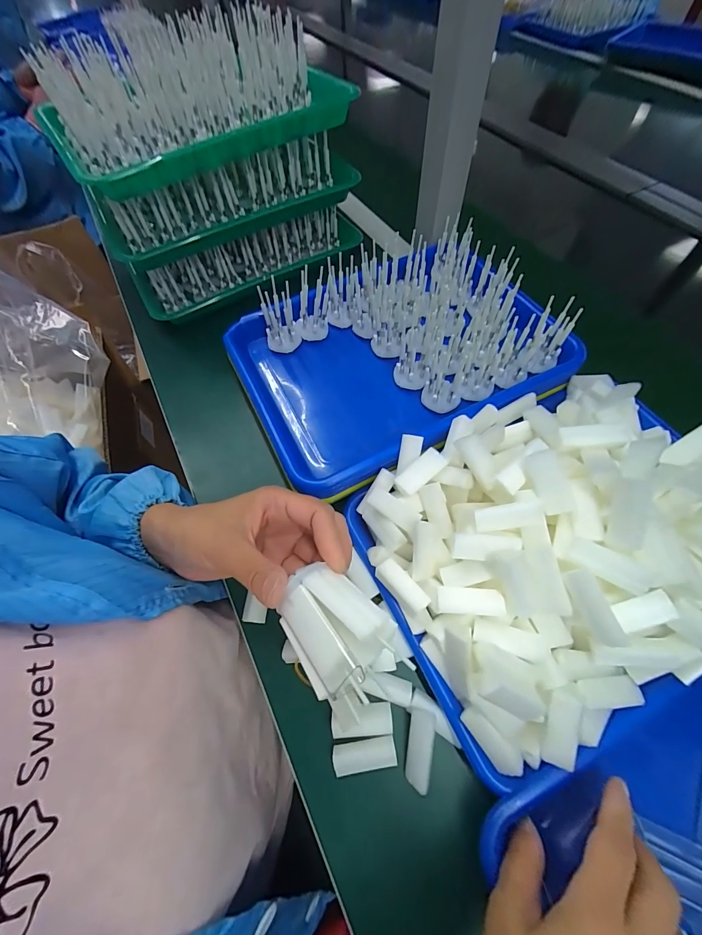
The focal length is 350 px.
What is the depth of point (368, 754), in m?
0.251
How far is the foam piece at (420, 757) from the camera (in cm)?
25.5
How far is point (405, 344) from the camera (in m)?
0.342
